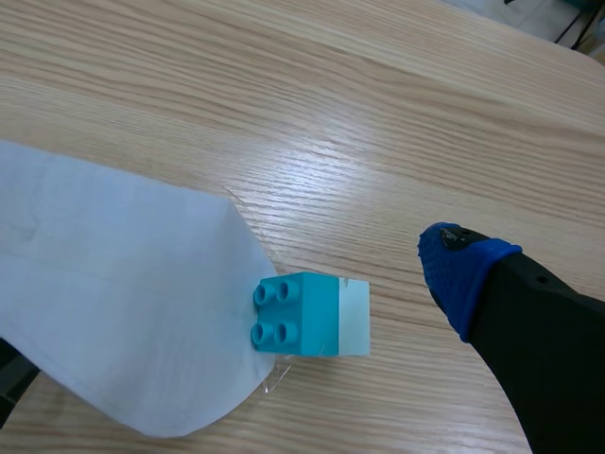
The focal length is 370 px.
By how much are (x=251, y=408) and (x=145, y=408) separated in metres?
0.048

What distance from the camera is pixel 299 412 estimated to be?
0.176 meters

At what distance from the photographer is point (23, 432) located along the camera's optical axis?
0.147m

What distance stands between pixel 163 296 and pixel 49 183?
71 mm

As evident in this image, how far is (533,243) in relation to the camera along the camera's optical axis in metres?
0.245

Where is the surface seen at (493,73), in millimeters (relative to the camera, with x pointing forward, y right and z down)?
(282, 143, -117)

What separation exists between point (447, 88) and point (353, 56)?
0.073 metres

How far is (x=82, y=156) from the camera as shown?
18.2 cm

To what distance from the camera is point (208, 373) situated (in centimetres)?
15.5

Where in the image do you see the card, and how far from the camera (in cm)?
[114,285], 15.4 cm

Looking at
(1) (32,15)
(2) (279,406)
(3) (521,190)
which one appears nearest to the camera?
(2) (279,406)

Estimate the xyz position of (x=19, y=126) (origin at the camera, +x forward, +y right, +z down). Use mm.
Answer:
(178, -141, -48)

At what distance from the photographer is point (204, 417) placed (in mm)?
160

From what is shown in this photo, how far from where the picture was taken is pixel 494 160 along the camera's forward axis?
0.841 ft

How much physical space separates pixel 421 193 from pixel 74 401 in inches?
8.21

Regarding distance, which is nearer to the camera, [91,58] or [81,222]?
[81,222]

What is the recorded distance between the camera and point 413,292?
0.211m

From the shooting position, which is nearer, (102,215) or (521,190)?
(102,215)
